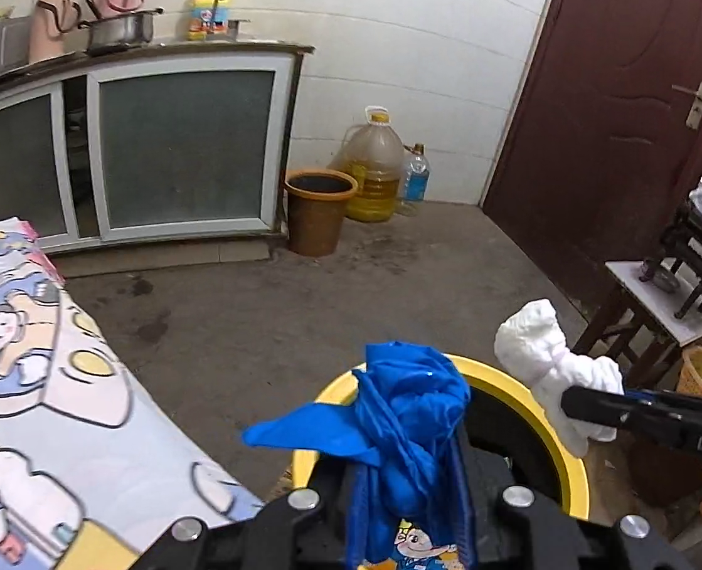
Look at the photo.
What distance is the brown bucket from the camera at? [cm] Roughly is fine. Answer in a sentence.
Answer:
Relative to the camera, the brown bucket sits at a depth of 129 cm.
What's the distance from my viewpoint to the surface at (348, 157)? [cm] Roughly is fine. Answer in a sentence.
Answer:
The z-distance from the camera to the surface at (348, 157) is 165 cm.
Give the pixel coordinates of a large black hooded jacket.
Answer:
I don't see any large black hooded jacket in this image.
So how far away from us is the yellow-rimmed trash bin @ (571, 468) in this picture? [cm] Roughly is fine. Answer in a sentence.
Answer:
The camera's distance to the yellow-rimmed trash bin @ (571, 468) comes out to 29 cm.
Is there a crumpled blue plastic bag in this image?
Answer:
Yes
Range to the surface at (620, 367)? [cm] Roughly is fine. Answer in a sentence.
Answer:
Looking through the camera, the surface at (620, 367) is about 113 cm away.
